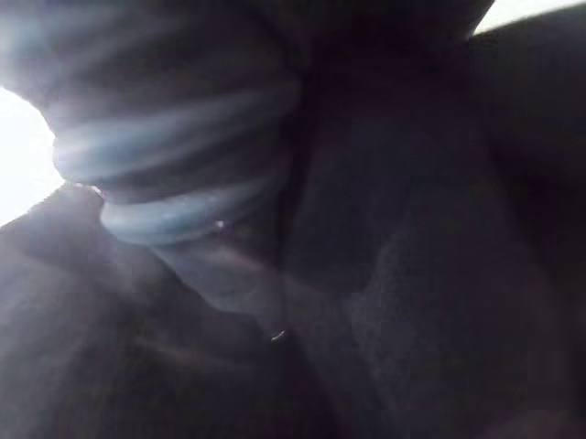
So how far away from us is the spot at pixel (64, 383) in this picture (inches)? Approx. 1.9in.
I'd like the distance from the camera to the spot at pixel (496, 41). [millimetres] Approx. 62mm.
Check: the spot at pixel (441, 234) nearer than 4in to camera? Yep.
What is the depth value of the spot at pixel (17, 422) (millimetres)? Approx. 63mm.
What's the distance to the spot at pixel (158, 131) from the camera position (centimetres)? Approx. 4.5cm.
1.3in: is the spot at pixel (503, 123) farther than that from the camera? Yep.
